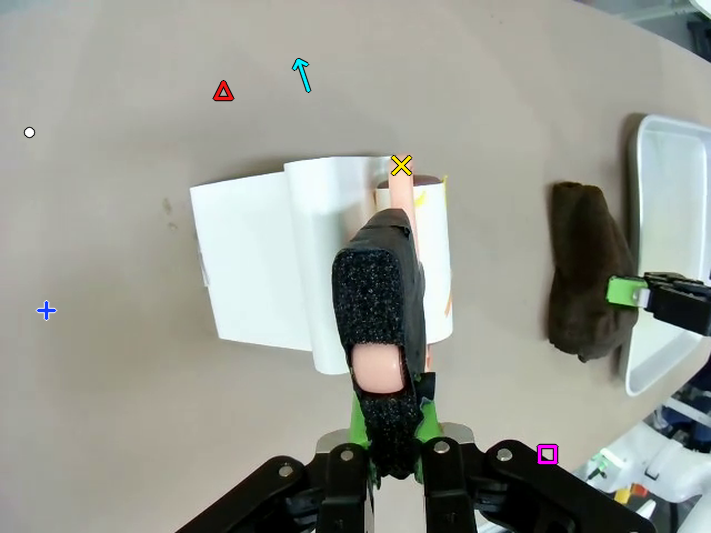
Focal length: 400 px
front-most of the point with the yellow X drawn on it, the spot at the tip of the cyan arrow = the point with the yellow X drawn on it
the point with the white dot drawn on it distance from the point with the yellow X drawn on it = 24 cm
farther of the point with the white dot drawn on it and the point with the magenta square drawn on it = the point with the magenta square drawn on it
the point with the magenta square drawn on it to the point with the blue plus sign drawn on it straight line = 54 cm
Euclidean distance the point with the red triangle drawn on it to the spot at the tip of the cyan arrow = 5 cm
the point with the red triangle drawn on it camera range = 23 cm
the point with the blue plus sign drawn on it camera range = 22 cm
